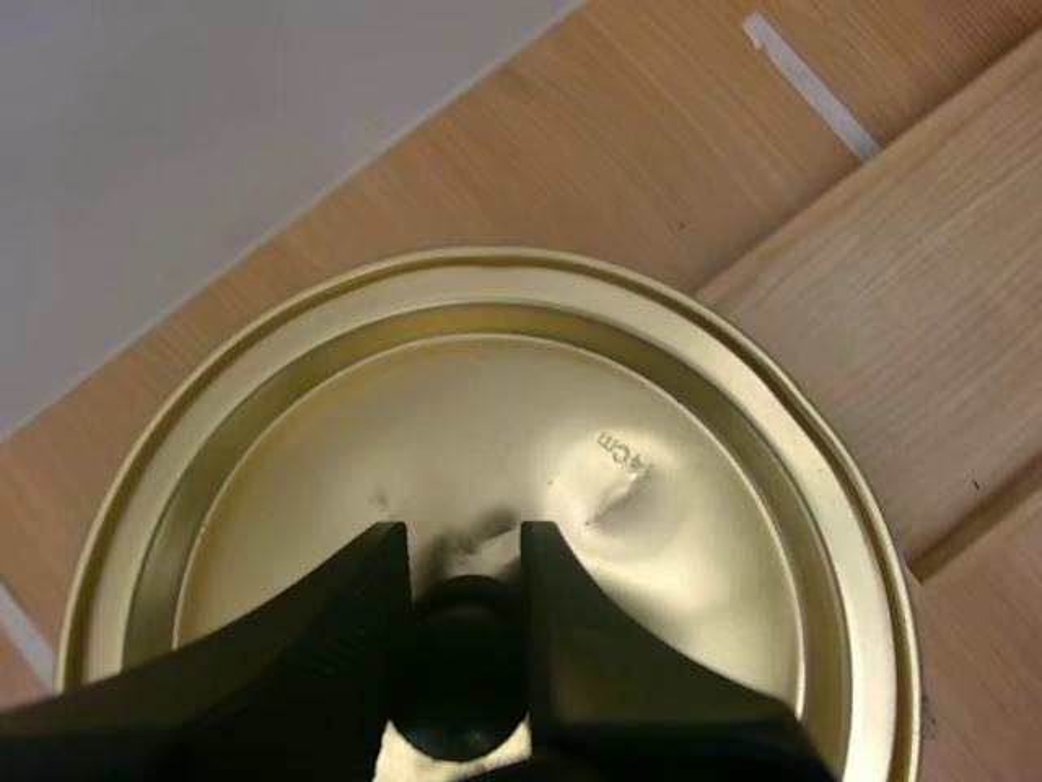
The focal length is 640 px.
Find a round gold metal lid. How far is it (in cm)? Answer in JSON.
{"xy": [464, 395], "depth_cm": 14.0}
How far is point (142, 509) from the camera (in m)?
0.133
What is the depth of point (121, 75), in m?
0.308
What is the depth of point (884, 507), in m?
0.276
